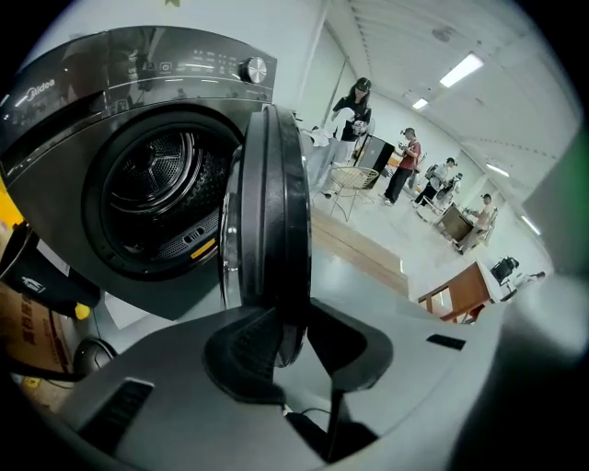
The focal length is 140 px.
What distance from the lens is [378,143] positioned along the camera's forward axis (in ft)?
6.95

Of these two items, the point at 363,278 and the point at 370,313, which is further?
the point at 363,278

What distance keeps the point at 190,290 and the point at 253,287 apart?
592mm

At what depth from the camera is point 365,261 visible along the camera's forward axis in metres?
1.11

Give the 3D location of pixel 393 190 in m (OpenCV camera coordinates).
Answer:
(2.200, -0.966, 2.666)

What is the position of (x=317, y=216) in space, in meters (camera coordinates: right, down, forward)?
(0.224, -0.177, 1.409)

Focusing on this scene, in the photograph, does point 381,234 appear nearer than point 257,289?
No

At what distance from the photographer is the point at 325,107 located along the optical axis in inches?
90.25

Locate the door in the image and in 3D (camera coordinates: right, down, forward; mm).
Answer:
(271, 211), at (-14, -14, 84)

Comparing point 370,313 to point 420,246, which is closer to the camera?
point 370,313

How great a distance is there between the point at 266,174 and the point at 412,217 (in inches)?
141.80

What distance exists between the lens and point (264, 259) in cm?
8.6

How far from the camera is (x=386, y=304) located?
0.75 metres

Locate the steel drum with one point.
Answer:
(156, 184)

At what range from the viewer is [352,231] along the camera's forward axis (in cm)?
145.6

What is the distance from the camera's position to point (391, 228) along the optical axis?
1969mm

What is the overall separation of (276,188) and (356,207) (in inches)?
89.32

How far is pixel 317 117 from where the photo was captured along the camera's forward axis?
231.1cm

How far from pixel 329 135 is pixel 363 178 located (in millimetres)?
651
